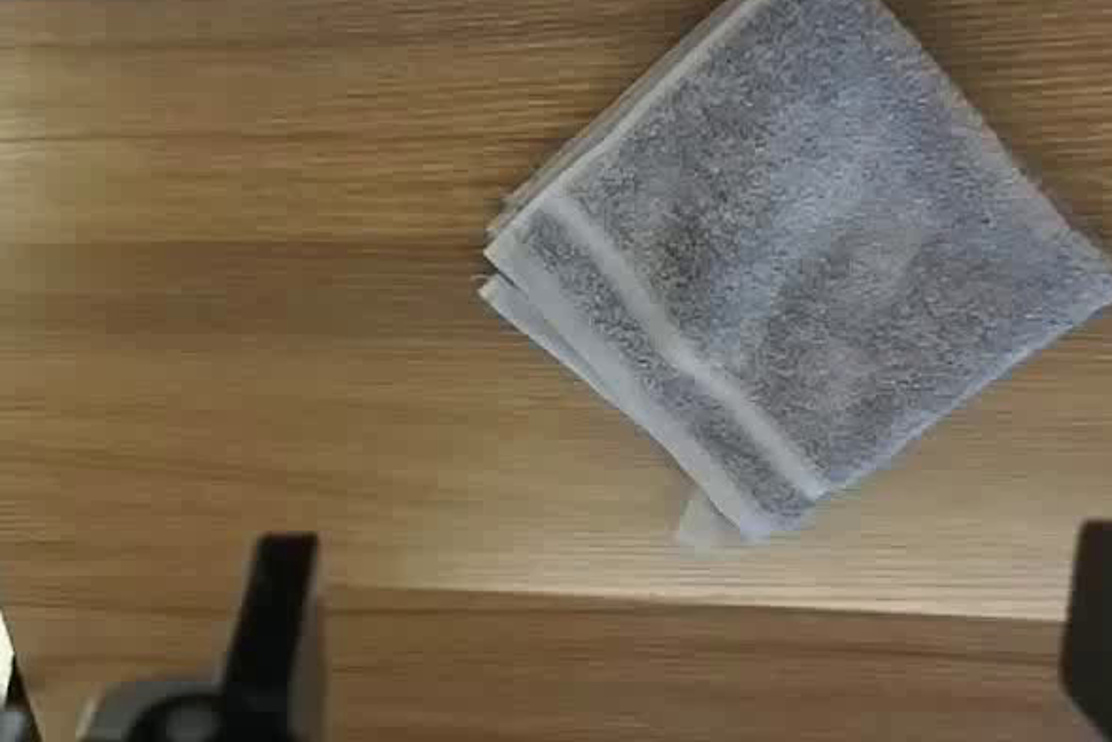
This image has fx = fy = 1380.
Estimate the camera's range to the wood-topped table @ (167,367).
0.621 m.

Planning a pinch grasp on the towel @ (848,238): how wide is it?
0.173 m.

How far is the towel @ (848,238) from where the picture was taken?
0.491 m.

